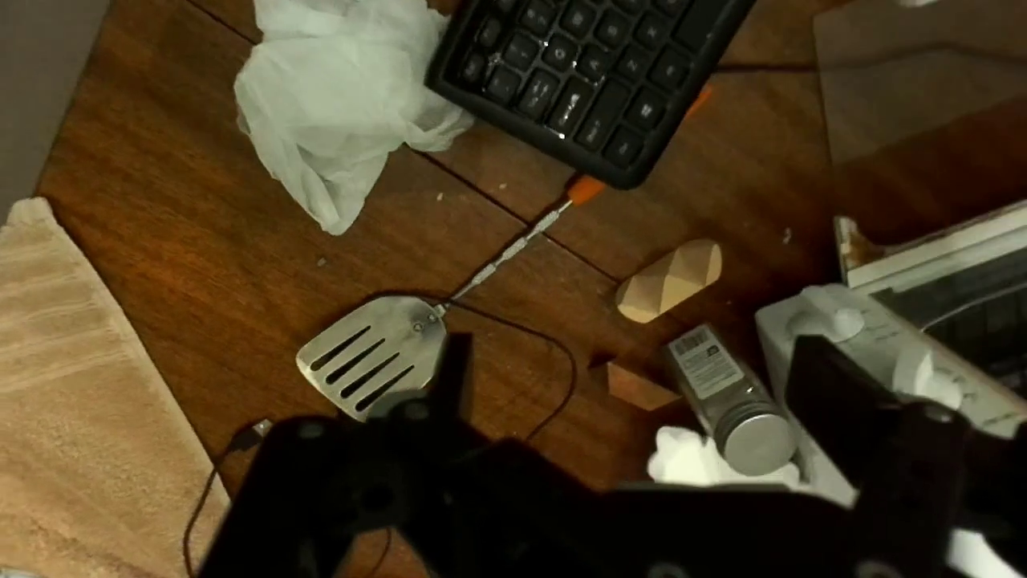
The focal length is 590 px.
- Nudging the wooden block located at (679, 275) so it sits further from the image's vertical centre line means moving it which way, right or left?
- Right.
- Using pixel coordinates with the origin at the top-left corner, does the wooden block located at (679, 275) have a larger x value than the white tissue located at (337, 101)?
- Yes.
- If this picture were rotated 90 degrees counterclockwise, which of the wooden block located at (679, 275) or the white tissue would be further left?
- The white tissue.
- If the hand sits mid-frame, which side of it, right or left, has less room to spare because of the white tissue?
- Left.
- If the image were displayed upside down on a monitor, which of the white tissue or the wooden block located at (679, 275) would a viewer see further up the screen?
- The wooden block.
